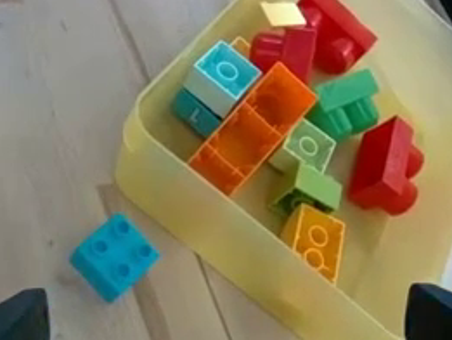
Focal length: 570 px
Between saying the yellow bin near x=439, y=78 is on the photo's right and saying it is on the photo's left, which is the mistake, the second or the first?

the second

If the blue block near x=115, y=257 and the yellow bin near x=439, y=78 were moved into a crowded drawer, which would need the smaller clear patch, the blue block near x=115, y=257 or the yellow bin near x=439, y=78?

the blue block

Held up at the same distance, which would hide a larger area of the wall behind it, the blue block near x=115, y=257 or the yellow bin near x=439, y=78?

the yellow bin

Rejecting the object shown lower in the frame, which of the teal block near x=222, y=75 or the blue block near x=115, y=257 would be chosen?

the teal block

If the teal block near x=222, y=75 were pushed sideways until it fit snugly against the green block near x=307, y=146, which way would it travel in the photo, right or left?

right

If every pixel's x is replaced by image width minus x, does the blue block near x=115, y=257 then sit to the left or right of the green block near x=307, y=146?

right

